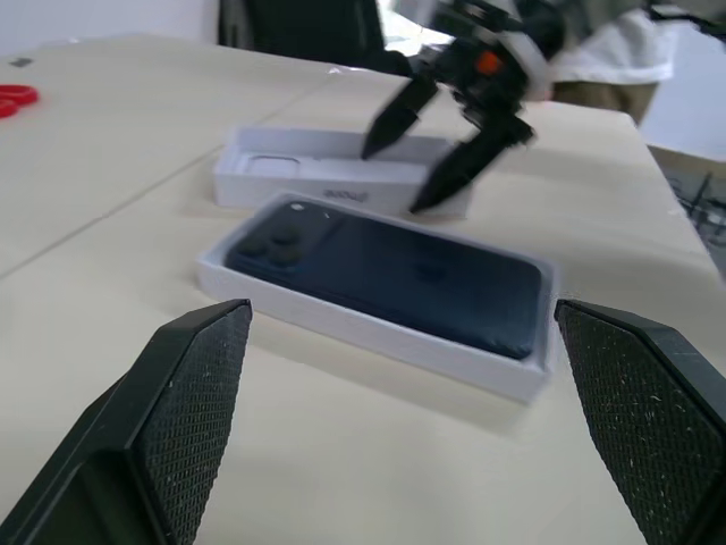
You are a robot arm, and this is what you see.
How far from the camera would you say the surface at <706, 290> is? I need it in centimeters. 27.8
Depth-wise, which is further back, the surface at <15, 262> or the surface at <364, 360>? surface at <15, 262>
Hey, which is nearer the camera, the surface at <245, 226> or the surface at <321, 300>? surface at <321, 300>
Work out how far the surface at <467, 179> is from the camera's viewpoint. I need it in centimeters. 28.0
Depth estimate for the surface at <397, 489>, please. I need it in centimeters. 15.6
In the actual world, the surface at <706, 290> is how far from the surface at <15, 262>? I need it in centimeters. 40.9
Any idea how far the surface at <245, 226> is from the surface at <467, 179>? I need it in centimeters. 13.8
